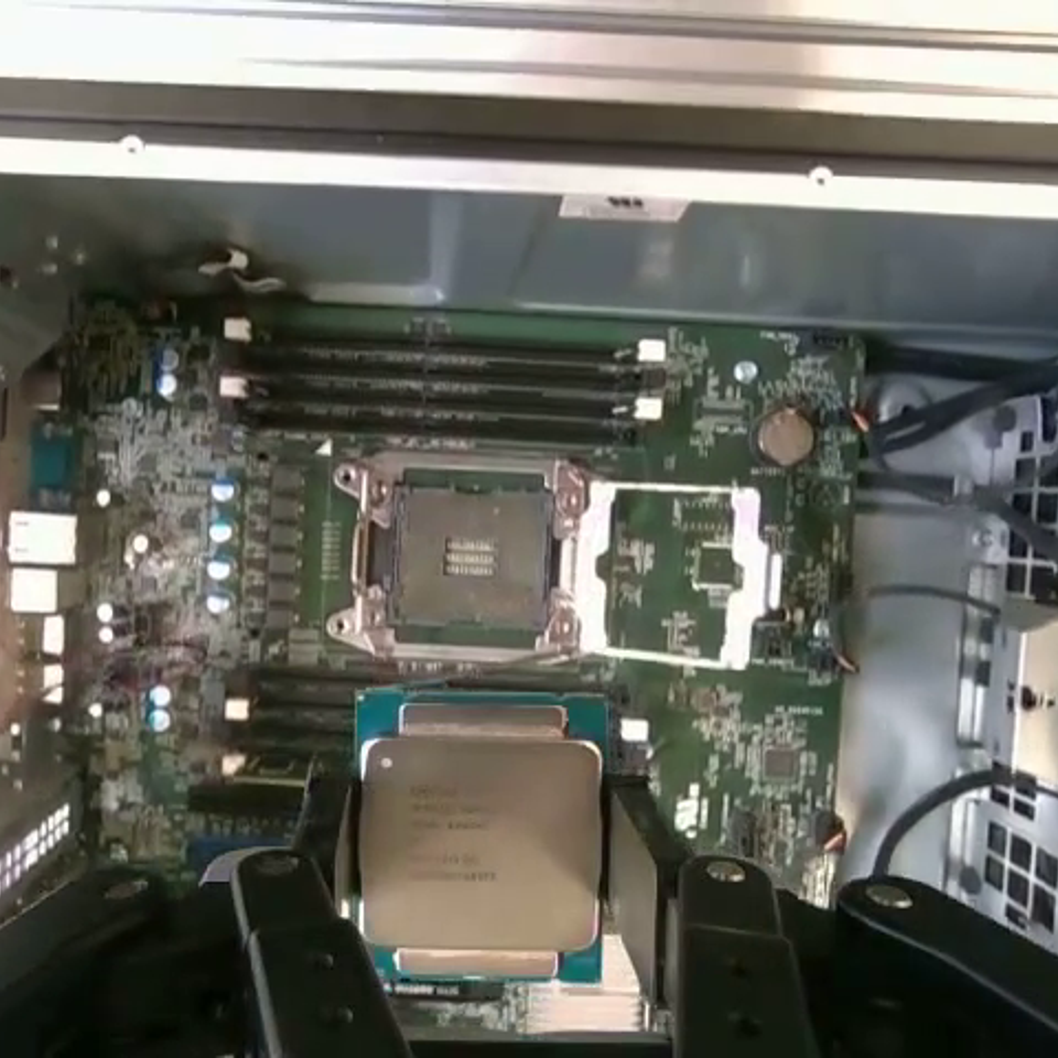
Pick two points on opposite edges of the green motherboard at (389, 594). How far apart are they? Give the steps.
Real size ≈ 27.5 cm
Edge pixels: (98, 586), (831, 607)
Size in the image = sqrt((831 - 98)^2 + (607 - 586)^2) = 733 px
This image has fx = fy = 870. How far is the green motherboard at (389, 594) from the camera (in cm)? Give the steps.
Depth = focal length * real size / size in the image = 870 * 27.5 / 733 = 32.6 cm
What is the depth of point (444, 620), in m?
0.33
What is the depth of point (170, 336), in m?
0.32
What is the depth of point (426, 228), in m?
0.24
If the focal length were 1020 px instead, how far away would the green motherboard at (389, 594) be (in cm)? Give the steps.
Depth = focal length * real size / size in the image = 1020 * 27.5 / 733 = 38.3 cm
